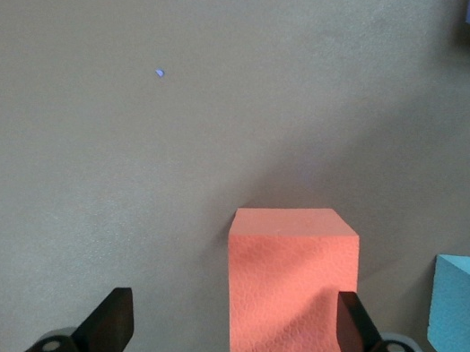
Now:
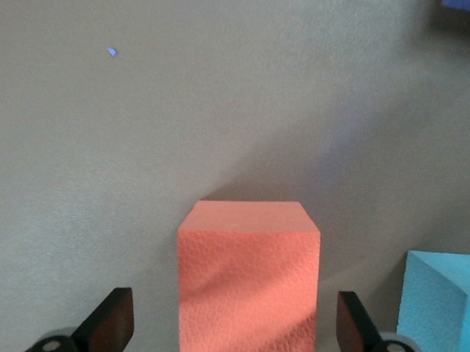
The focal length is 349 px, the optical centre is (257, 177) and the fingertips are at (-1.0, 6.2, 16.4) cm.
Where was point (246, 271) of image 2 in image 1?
[291, 272]
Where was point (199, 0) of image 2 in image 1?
[239, 24]
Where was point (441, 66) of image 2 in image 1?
[467, 80]
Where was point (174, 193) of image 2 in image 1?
[215, 201]
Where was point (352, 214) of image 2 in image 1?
[382, 220]
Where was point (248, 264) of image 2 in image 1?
[292, 266]
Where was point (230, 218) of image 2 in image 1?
[272, 224]
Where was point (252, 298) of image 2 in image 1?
[296, 297]
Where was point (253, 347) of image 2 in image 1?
[297, 343]
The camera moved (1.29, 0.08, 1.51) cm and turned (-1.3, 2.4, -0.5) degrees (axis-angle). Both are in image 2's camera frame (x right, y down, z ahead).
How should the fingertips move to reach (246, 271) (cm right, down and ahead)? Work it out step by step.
Match in image 1: (291, 272)
Lens distortion: small
Without the rotation = (291, 272) rotated by (1.3, -2.4, 0.5) degrees = (275, 263)
Disparity in x = 275 − 246 = 29 px
Pixels from centre = 275 − 257 = 18 px
Depth = (focal length × move right − pixels from centre × move ahead) / disparity = (349 × 1.29 − 18 × 1.51) / 29 = (450.21 − 27.18) / 29 = 423.03 / 29 = 14.6 cm
Right of the camera = (x − centre x) × depth / focal length = (246 − 257) × 14.6 / 349 = -0.5 cm
Down from the camera = (y − centre y) × depth / focal length = (271 − 177) × 14.6 / 349 = 3.9 cm
From the fingertips = (right, down, depth) − fingertips = (-0.5, 3.9, 14.6) − (-1.0, 6.2, 16.4) = (0.5, -2.3, -1.8) cm
Between the fingers? no
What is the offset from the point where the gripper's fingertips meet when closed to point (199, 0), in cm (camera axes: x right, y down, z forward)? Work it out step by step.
Match in image 1: (239, 24)
Lens distortion: small
Without the rotation = (239, 24) rotated by (1.3, -2.4, 0.5) degrees = (225, 14)
Disparity in x = 225 − 199 = 26 px
Pixels from centre = 225 − 257 = -32 px
Depth = (focal length × move right − pixels from centre × move ahead) / disparity = (349 × 1.29 − (-32) × 1.51) / 26 = (450.21 − (-48.32)) / 26 = 498.53 / 26 = 19.2 cm
Right of the camera ≈ -3.2 cm
Down from the camera ≈ -9.9 cm
From the fingertips = (right, down, depth) − fingertips = (-3.2, -9.9, 19.2) − (-1.0, 6.2, 16.4) = (-2.2, -16.1, 2.8) cm
Between the fingers? no
